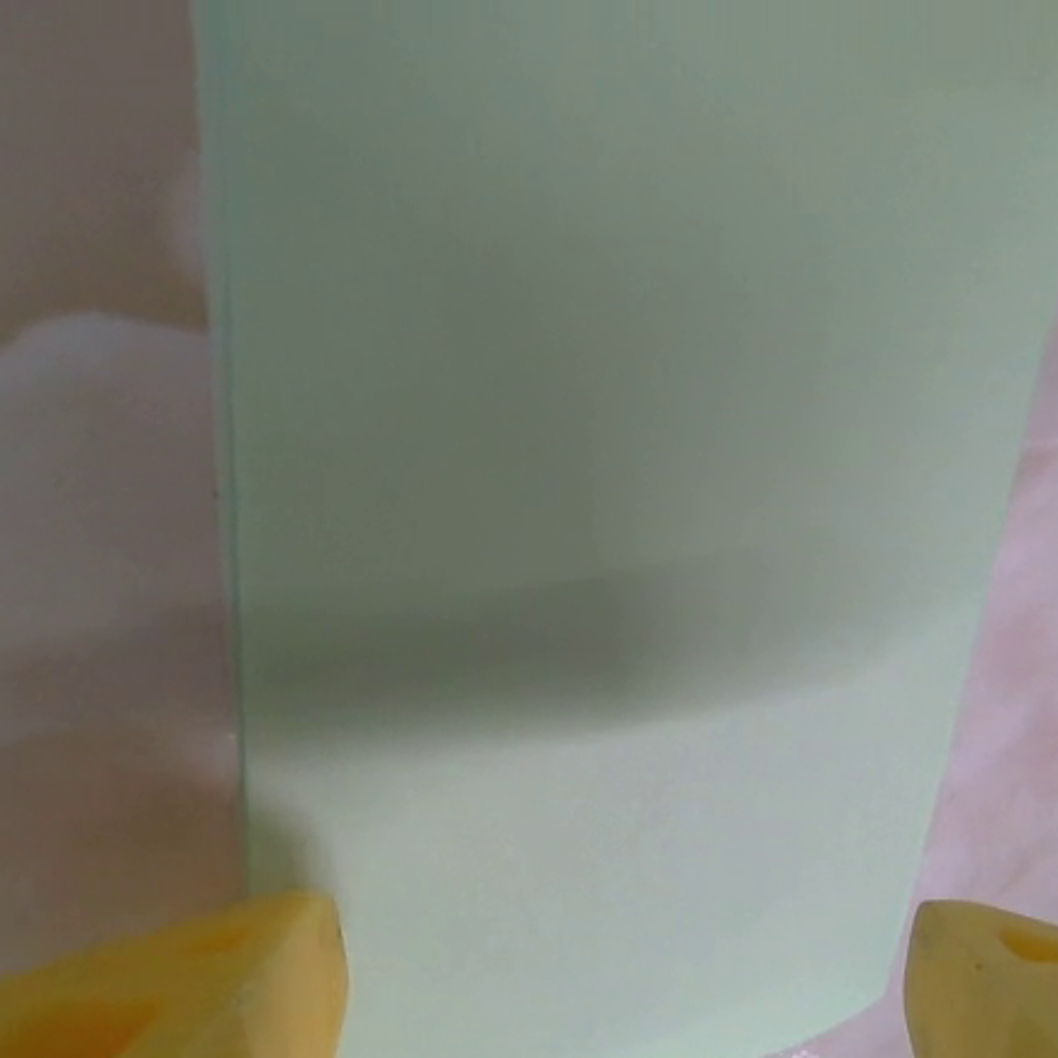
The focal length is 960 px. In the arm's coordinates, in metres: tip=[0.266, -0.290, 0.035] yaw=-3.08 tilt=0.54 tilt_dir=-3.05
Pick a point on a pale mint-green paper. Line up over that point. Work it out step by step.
Pale mint-green paper: pixel (632, 310)
Going straight down, the gripper lands at: (533, 823)
Gap right in the image ~ 0.012 m
Gap up in the image ~ 0.056 m
Image right, in the arm's axes = (cos(yaw), sin(yaw)) = (cos(-3.08), sin(-3.08)) = (-0.998, -0.062)
Image up, in the arm's axes = (-sin(yaw), cos(yaw)) = (0.062, -0.998)
Move = gap right * image right + gap up * image up = 0.012 * (-0.998, -0.062) + 0.056 * (0.062, -0.998) = (-0.009, -0.057) m
Target = tip + move = (0.266, -0.290) + (-0.009, -0.057) = (0.257, -0.347) m
Length of the move = sqrt((-0.009)**2 + (-0.057)**2) = 0.058 m
Lined up before the move (within 0.02 m)? 0.058 >= 0.02, so no
